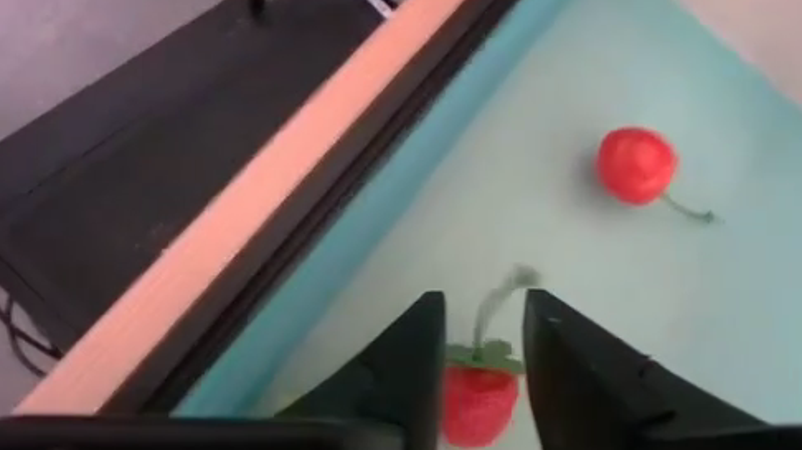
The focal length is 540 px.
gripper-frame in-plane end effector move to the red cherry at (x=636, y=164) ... right: 5 cm, up: 2 cm
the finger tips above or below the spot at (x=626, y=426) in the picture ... above
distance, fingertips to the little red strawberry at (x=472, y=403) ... 4 cm
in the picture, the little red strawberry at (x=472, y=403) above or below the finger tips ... below
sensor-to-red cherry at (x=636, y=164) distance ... 17 cm
